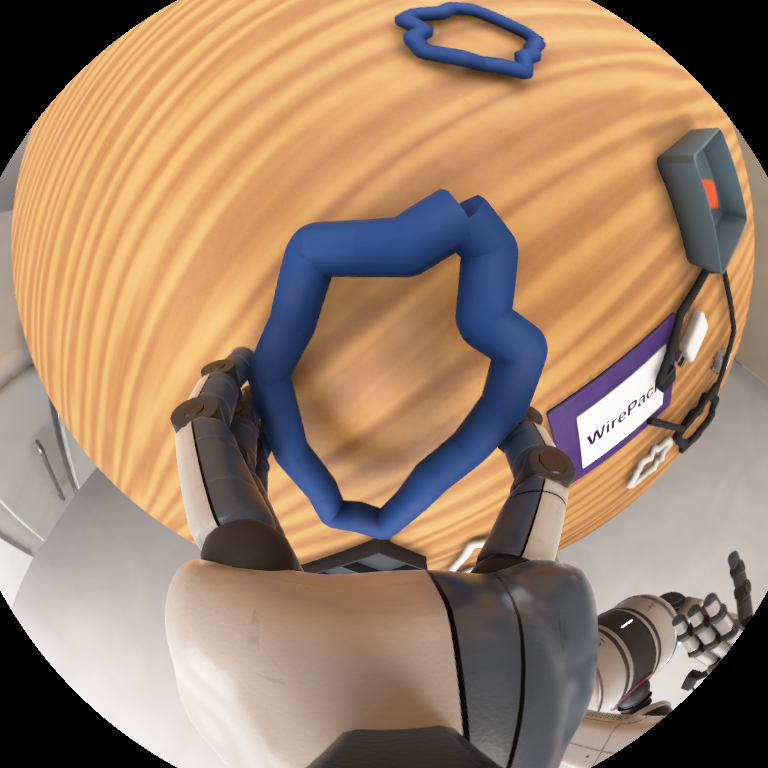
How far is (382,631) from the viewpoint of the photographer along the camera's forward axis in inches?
0.80

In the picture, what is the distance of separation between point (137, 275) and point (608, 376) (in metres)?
0.374

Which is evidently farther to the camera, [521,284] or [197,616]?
[521,284]

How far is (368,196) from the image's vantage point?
4.44 inches

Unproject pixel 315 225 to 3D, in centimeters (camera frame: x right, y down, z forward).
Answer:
(-2.5, -5.7, 8.1)

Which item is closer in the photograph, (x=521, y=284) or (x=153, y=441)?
(x=521, y=284)

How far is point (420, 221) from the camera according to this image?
6.9cm

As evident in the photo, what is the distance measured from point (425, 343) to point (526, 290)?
0.072 metres

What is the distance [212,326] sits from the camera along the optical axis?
5.65 inches

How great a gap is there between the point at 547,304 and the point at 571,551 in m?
1.983

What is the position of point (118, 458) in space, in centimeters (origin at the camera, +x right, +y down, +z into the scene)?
(-35.9, 10.1, 21.5)

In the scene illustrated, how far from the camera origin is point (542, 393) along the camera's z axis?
0.172 meters

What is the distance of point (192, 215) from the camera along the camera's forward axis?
107mm

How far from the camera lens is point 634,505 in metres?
1.044

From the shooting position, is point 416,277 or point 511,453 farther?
point 416,277

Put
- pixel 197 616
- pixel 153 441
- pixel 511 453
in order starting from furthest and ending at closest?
pixel 153 441 → pixel 511 453 → pixel 197 616

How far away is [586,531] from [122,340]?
676mm

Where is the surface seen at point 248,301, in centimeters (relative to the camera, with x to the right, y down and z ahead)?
(-8.1, -4.9, 13.8)

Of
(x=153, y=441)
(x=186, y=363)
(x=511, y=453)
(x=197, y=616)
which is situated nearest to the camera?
(x=197, y=616)

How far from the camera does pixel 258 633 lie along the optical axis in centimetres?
1.9

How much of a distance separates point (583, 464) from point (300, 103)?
36.9 centimetres

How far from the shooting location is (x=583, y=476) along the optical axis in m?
0.229

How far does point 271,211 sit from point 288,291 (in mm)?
70
